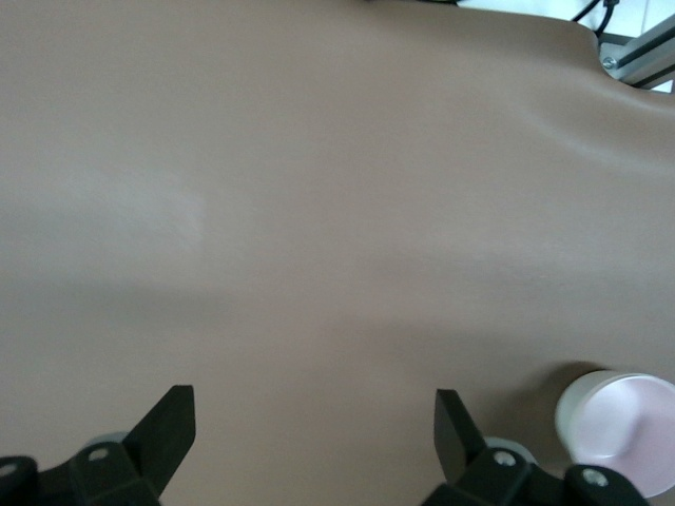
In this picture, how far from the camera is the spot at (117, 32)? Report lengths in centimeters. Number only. 40.5
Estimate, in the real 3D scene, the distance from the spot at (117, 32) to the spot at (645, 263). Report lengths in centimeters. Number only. 59.4
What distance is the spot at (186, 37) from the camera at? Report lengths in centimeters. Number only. 40.7
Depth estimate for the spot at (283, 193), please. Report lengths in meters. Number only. 0.415
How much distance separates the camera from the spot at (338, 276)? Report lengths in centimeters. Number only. 41.9
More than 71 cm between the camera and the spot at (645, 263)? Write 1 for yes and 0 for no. 0
